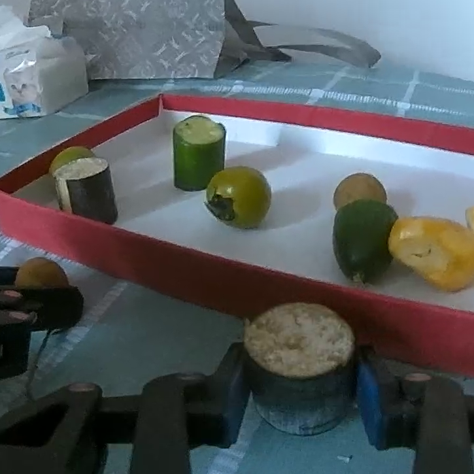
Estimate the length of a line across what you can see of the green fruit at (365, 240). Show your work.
Actual size ≈ 2.6 cm
Endpoints: (332, 237), (388, 243)
Apparent size = √((388 − 332)² + (243 − 237)²) = 56 px
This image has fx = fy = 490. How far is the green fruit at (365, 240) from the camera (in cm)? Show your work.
Distance = focal length × actual size / apparent size = 490 × 2.6 / 56 = 22.8 cm
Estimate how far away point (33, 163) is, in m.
0.277
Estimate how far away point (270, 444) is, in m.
0.155
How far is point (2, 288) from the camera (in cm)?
17.5
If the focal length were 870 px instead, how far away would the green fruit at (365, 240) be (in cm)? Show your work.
Distance = focal length × actual size / apparent size = 870 × 2.6 / 56 = 40.4 cm
